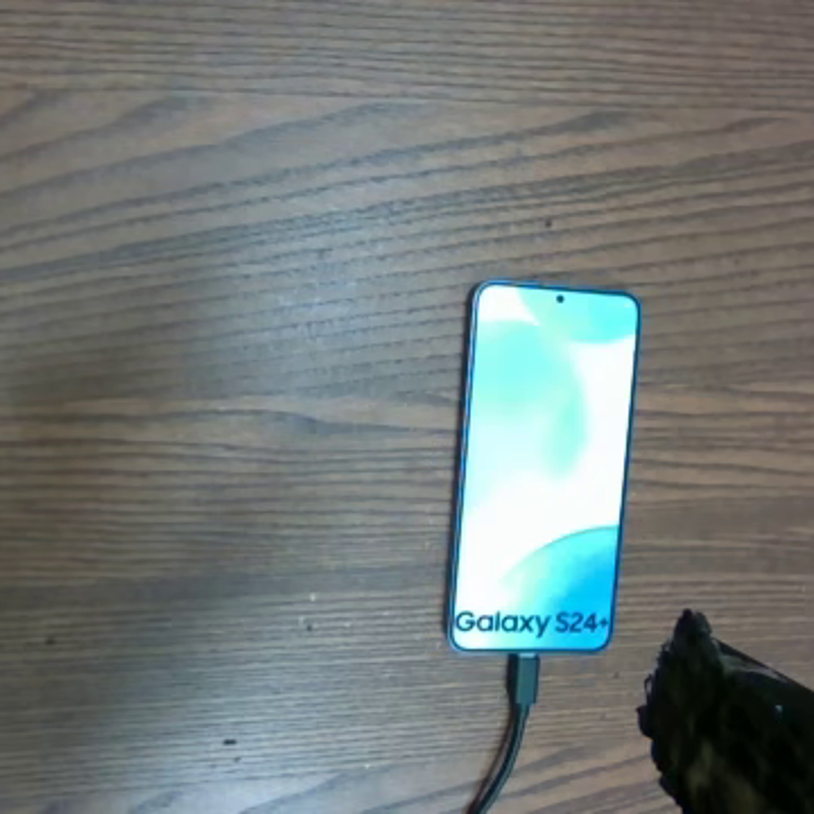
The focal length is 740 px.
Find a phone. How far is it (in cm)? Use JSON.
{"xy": [550, 335], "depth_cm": 30.8}
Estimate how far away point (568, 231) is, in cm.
31.5
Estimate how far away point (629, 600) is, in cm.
33.2
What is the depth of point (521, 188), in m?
0.311
